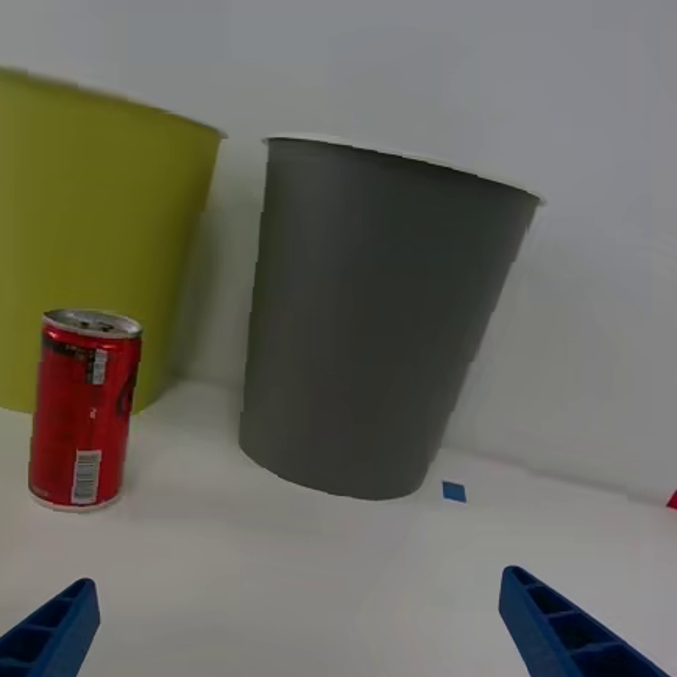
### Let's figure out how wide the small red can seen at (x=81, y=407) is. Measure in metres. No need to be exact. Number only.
0.05

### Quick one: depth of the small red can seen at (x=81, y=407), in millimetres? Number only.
319

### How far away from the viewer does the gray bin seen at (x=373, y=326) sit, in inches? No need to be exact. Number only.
16

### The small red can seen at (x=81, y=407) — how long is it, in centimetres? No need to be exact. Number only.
11

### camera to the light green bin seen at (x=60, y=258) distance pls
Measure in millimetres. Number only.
415

